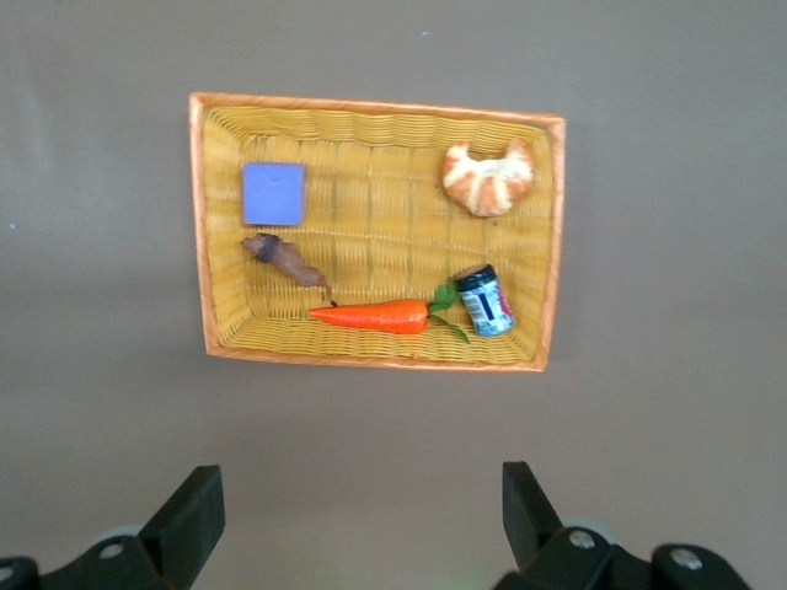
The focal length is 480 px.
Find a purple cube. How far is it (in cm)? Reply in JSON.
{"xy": [272, 184], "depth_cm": 50.1}
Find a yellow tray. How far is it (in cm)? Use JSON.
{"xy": [384, 232], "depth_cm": 57.9}
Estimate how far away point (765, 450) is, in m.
0.64
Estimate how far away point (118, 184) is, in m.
0.57
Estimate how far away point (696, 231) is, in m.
0.59
